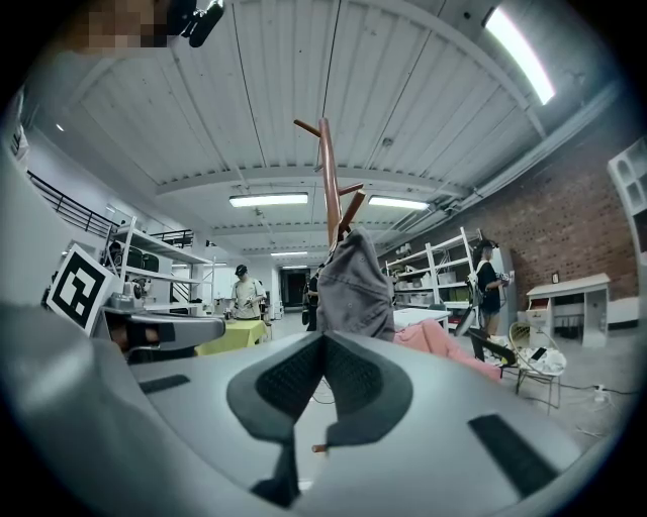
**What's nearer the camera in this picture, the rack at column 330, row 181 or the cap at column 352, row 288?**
The closer one is the cap.

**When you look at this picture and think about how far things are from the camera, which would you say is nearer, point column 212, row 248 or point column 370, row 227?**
Point column 370, row 227 is closest.

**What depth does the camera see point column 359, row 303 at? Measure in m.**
Maybe 0.19 meters.

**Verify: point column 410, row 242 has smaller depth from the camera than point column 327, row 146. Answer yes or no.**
no

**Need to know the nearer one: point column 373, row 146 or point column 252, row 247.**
Pretty sure it's point column 373, row 146.

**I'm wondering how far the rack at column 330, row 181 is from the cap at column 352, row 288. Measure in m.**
I get 0.25 meters.

